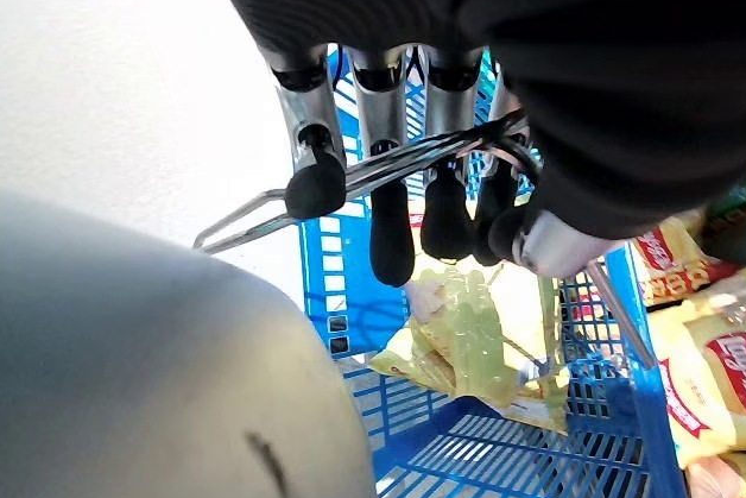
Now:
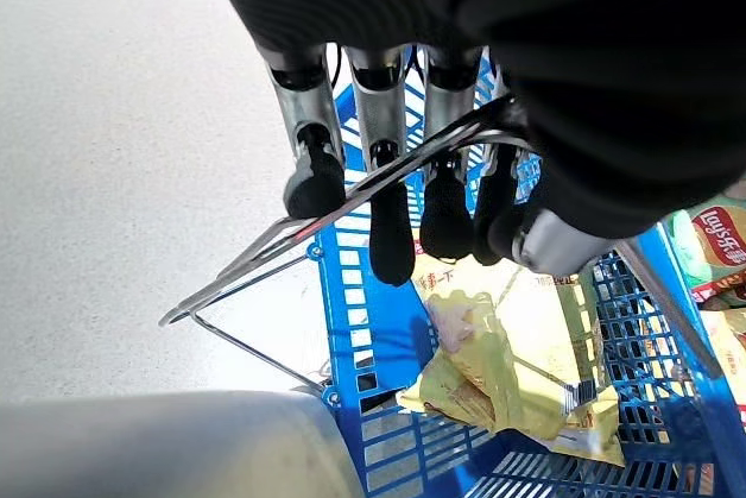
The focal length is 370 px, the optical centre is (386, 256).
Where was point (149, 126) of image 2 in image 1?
[82, 110]
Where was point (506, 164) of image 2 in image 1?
on the gripper
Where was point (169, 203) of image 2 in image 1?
[115, 188]
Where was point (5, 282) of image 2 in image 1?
out of view
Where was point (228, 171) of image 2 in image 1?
[173, 150]
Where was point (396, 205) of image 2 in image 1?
on the gripper
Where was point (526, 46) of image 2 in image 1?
on the gripper
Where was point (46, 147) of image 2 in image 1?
out of view
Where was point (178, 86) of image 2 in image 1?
[108, 65]
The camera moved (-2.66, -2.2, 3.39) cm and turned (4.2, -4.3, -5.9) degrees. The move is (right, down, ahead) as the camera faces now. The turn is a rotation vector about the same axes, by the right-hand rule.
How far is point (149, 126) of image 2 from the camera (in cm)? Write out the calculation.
In image 1: (82, 110)
Lens distortion: small
With the camera's turn undone = (82, 110) rotated by (-4.2, 4.3, 5.9) degrees = (147, 121)
Shift in y = 121 - 126 = -5 px, too small to triangulate
Estimated depth ≈ 70.5 cm
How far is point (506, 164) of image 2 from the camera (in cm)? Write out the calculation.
In image 1: it moves with the camera, so can't triangulate
Estimated depth ≈ 13.7 cm
